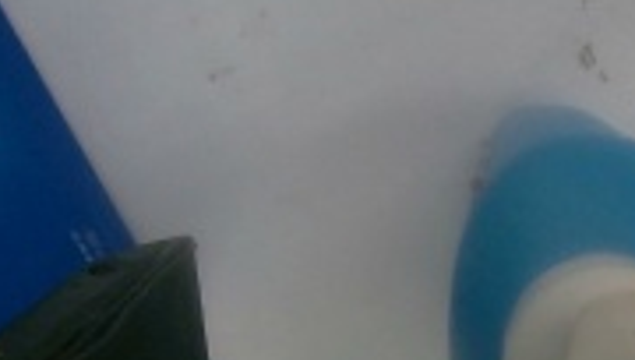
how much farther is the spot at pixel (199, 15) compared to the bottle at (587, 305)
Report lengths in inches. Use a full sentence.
From the viewpoint, the spot at pixel (199, 15) is farther than the bottle at (587, 305) by approximately 8.2 inches.
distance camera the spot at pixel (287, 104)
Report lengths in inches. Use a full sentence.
From the viewpoint of this photo, the spot at pixel (287, 104) is 12.2 inches away.
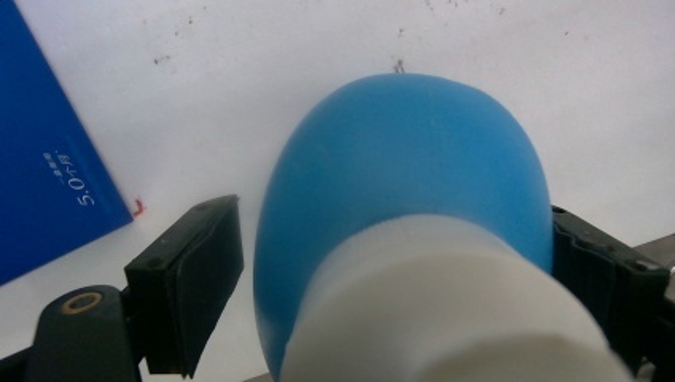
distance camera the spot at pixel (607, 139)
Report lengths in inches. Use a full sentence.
From the viewpoint of this photo, the spot at pixel (607, 139) is 8.3 inches away.
